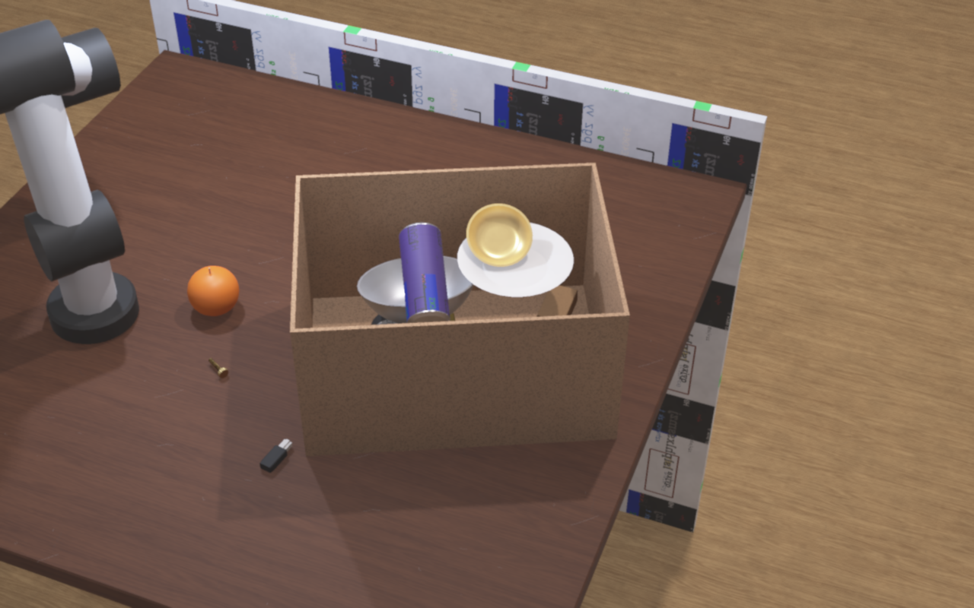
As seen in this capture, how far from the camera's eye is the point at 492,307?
1.955 metres

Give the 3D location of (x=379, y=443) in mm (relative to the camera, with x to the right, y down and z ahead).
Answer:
(-137, 177, 1747)

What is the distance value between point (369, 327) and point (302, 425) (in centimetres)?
18.5

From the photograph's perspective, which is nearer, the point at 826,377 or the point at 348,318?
the point at 348,318

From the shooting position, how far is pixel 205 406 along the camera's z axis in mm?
1815

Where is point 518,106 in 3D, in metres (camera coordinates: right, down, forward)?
(0.051, -0.323, 2.239)

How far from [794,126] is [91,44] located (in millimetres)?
2360

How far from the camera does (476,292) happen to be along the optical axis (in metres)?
1.978

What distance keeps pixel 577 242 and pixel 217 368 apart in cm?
52.8

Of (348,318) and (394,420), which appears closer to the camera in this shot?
(394,420)

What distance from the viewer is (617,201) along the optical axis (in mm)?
2139

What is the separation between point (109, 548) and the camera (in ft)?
5.396

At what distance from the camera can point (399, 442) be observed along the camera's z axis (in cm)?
174.9

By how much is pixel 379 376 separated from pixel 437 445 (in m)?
0.149

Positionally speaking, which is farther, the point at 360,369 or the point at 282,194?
the point at 282,194

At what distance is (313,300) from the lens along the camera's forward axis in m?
1.963

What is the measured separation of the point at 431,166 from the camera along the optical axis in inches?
86.64

